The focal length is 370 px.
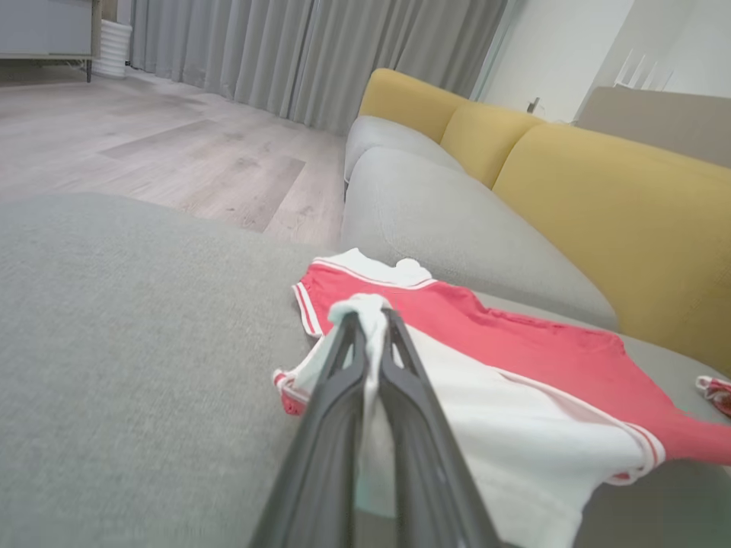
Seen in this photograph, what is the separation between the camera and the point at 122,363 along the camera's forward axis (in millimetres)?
232

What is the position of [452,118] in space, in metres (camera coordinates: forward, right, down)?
(2.604, 0.605, -1.081)

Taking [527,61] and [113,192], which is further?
[527,61]

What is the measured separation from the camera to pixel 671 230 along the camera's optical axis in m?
0.752

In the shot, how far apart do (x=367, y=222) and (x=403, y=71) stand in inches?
120.70

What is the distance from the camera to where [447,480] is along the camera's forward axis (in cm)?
5.8

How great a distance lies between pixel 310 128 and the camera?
135.46 inches

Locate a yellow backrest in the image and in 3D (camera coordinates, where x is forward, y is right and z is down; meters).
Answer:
(645, 221), at (0.819, 0.631, -0.118)

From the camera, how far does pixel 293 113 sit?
138.46 inches

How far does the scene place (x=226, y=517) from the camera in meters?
0.178

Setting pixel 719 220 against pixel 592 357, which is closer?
pixel 592 357

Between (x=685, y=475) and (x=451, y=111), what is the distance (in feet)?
8.954

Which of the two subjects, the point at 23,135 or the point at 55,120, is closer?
the point at 23,135

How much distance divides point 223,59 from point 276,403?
3.853m

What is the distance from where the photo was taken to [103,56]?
2582mm

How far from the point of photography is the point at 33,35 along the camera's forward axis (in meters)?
1.836

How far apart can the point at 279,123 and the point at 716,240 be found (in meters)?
3.114

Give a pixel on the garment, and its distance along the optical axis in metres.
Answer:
[531, 351], 0.381 metres

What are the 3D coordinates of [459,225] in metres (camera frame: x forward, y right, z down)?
(0.821, 0.207, -0.106)
